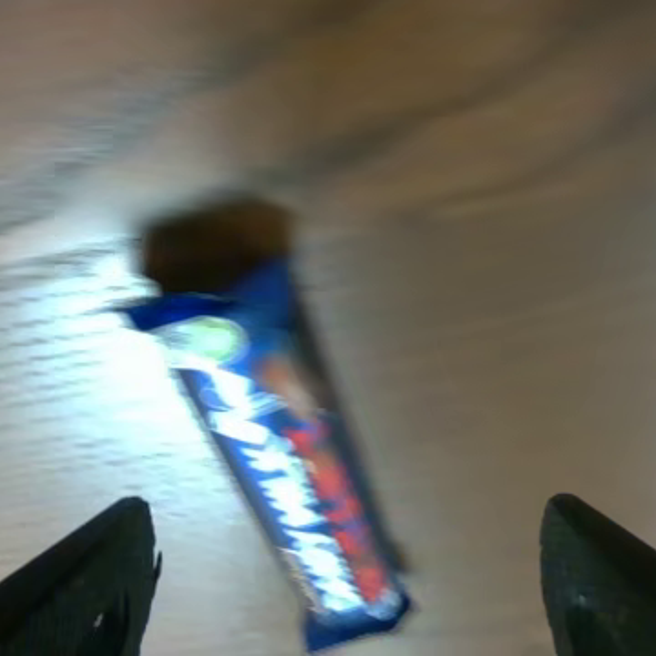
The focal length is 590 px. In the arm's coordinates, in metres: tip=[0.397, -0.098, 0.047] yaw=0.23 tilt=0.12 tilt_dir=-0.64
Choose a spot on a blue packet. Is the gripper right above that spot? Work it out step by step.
Blue packet: pixel (234, 334)
Where the gripper would land: (323, 348)
Offset right in the picture ≈ -0.020 m
Offset up in the picture ≈ 0.013 m
Picture right, in the arm's axes = (cos(yaw), sin(yaw)) = (cos(0.23), sin(0.23)) = (0.974, 0.228)
Picture up, in the arm's axes = (-sin(yaw), cos(yaw)) = (-0.228, 0.974)
Move = offset right × picture right + offset up × picture up = -0.020 × (0.974, 0.228) + 0.013 × (-0.228, 0.974) = (-0.022, 0.008) m
Target = tip + move = (0.397, -0.098) + (-0.022, 0.008) = (0.375, -0.090) m
Length of the move = √((-0.022)² + 0.008²) = 0.023 m
Lined up (within 0.02 m)? 0.023 ≥ 0.02, so no
